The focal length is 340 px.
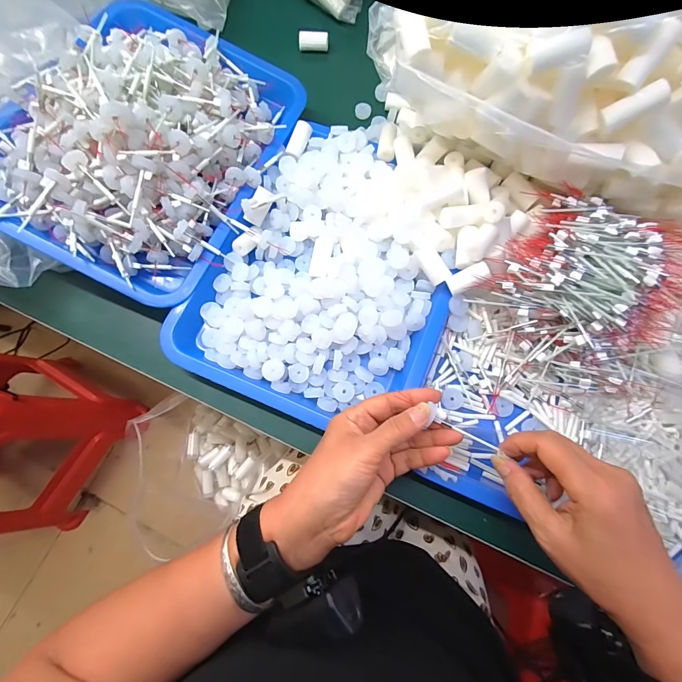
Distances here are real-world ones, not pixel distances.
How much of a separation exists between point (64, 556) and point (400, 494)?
115.8 cm

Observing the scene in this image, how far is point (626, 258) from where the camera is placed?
0.29 m

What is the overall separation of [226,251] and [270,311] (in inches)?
3.57

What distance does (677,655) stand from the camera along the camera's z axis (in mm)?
194

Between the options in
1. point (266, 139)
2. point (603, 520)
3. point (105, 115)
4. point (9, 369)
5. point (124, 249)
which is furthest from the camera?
point (9, 369)

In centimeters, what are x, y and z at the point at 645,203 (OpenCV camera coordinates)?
(29.2, -13.2, 32.5)

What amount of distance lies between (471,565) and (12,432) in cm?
90.2

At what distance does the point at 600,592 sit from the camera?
0.21m

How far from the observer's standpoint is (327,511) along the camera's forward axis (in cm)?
23.1

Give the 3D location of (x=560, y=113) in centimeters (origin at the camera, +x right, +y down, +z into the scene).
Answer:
(18.2, -18.9, 28.2)

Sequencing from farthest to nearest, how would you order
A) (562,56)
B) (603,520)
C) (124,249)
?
(124,249), (562,56), (603,520)

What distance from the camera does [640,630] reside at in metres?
0.20

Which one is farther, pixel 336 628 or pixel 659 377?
pixel 659 377

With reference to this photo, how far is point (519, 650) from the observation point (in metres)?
0.48

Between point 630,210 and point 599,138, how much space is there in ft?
0.29

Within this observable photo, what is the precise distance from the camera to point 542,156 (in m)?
0.32

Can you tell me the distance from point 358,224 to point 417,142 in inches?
4.75

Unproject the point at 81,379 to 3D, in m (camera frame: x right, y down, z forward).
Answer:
(-0.840, 0.125, 1.098)

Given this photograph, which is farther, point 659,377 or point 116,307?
point 116,307

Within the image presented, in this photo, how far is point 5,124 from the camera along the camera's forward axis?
1.152ft

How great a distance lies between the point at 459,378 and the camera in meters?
0.34

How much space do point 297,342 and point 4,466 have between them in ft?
4.22

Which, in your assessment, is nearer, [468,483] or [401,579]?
[468,483]
